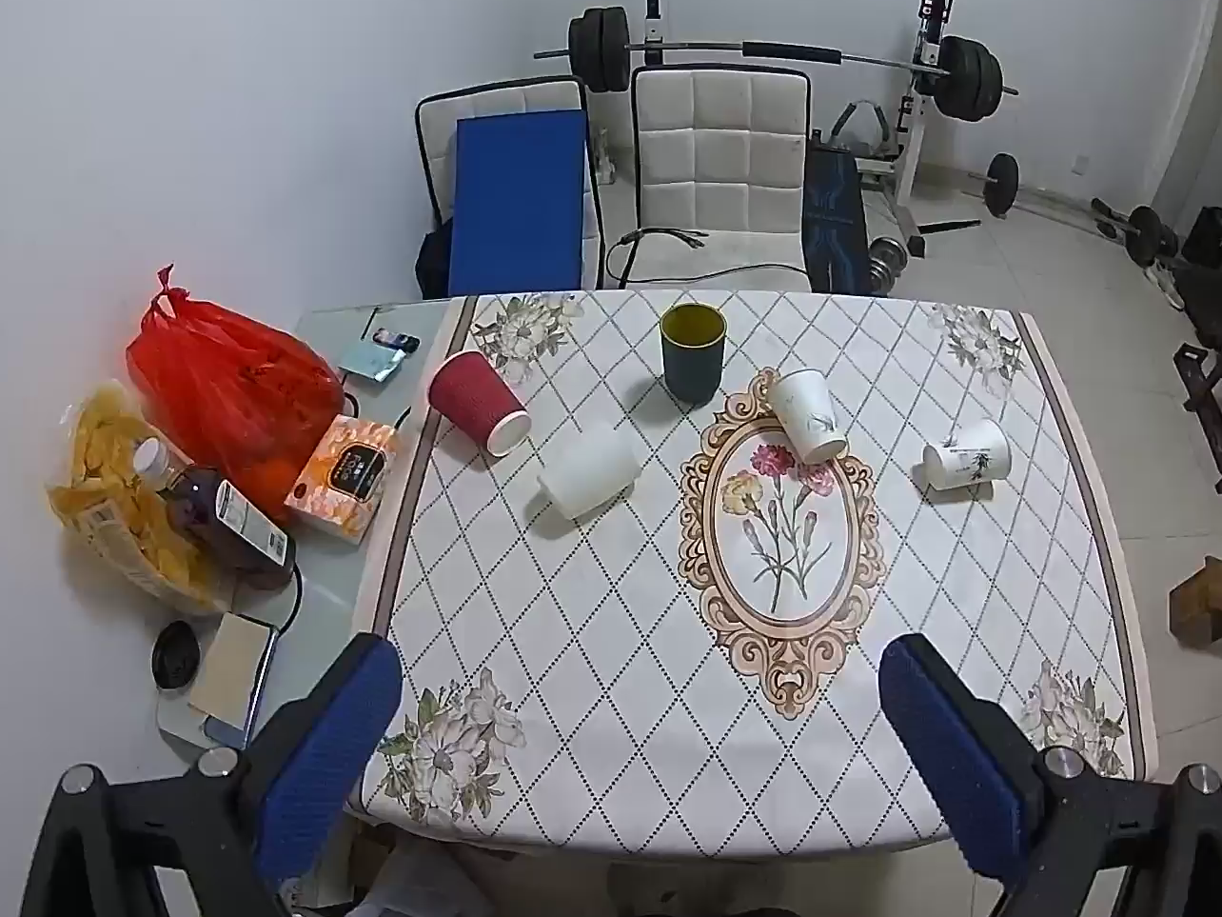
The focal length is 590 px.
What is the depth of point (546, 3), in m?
1.724
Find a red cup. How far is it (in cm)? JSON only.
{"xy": [478, 416], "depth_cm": 64.1}
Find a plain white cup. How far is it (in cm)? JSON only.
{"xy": [590, 473], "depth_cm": 59.5}
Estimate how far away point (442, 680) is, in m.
0.542
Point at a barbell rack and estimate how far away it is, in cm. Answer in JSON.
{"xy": [785, 53], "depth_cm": 159.2}
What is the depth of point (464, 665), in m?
0.550
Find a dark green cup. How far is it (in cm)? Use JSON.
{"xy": [692, 352], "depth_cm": 62.7}
